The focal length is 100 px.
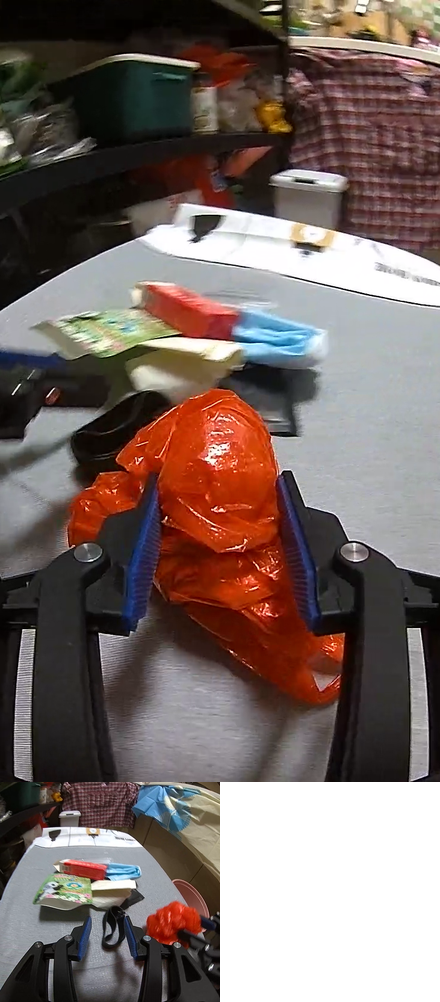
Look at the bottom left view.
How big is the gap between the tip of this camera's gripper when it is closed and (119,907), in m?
0.040

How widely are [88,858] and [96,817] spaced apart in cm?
93.1

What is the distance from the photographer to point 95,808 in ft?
2.647

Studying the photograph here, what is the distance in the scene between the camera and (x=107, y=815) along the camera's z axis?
90.1 cm

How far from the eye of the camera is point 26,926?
12.8 cm

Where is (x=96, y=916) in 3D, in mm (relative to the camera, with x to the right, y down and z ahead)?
(-22, 43, 177)

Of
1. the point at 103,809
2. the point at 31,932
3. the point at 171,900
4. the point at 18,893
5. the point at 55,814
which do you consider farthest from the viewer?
the point at 103,809

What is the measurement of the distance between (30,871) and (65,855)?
0.117m

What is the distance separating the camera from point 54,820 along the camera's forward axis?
0.743 meters

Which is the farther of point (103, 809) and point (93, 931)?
point (103, 809)

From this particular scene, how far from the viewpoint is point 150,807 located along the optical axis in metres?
0.590

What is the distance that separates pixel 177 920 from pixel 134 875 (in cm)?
13.6

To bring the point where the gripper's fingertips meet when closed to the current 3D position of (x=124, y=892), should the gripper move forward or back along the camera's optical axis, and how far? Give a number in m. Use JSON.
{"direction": "forward", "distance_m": 0.045}

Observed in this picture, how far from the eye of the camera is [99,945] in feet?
0.477

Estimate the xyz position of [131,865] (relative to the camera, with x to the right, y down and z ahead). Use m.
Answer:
(0.048, -0.059, 0.229)

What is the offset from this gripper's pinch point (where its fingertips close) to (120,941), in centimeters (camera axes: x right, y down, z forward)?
(1.8, 4.0, 1.5)

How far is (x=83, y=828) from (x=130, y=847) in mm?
210

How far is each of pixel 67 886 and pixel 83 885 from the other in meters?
0.028

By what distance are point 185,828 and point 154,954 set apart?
2.068 feet

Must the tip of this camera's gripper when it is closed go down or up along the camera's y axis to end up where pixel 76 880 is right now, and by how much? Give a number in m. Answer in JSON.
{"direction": "up", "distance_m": 0.057}

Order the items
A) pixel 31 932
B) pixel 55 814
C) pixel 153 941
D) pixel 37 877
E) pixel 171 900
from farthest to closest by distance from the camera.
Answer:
pixel 55 814 > pixel 171 900 > pixel 37 877 > pixel 31 932 > pixel 153 941

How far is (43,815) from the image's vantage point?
481 mm

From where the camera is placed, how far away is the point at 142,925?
183 mm

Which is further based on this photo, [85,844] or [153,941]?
[85,844]

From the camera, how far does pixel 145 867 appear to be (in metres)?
0.304

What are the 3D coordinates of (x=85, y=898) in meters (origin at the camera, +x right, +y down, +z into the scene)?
(-0.035, 0.010, 0.147)

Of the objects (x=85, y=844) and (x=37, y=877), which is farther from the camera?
(x=85, y=844)
